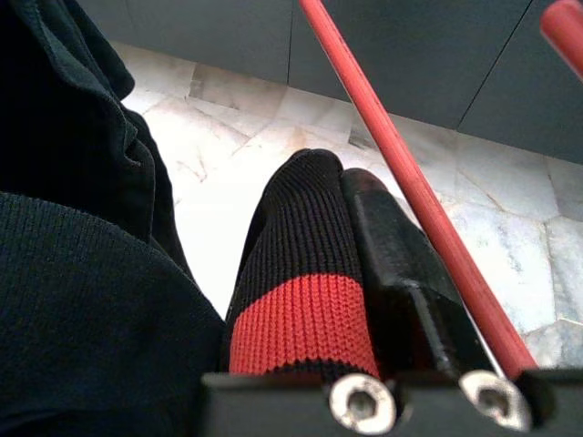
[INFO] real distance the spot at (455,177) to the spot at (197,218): 26.6 inches.
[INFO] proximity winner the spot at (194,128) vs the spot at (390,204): The spot at (390,204).
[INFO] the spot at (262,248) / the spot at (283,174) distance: 0.9 inches.
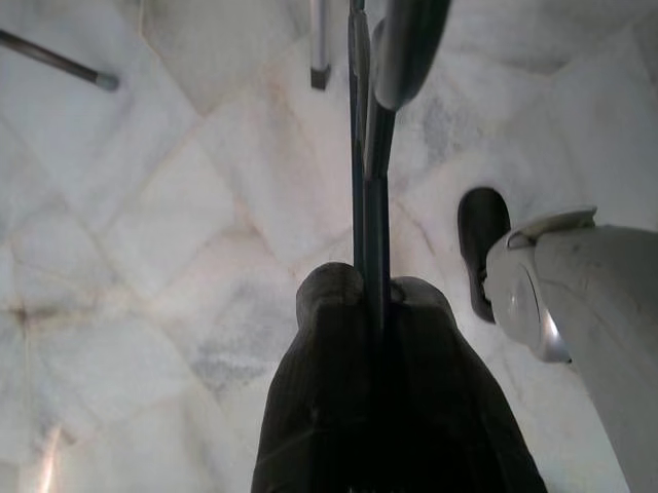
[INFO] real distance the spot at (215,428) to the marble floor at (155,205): 15.6 inches.
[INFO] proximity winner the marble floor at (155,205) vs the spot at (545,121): The spot at (545,121).
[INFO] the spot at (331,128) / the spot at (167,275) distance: 14.3 inches.
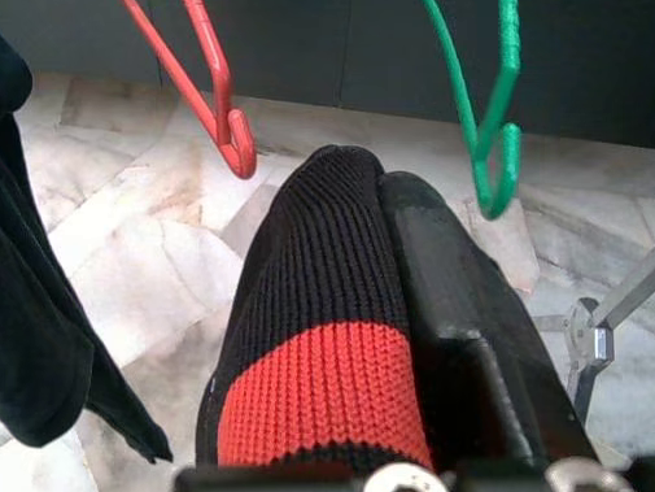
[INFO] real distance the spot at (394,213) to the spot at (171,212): 45.1 inches.
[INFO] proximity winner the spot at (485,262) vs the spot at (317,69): The spot at (485,262).
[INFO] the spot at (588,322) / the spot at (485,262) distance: 23.7 inches.
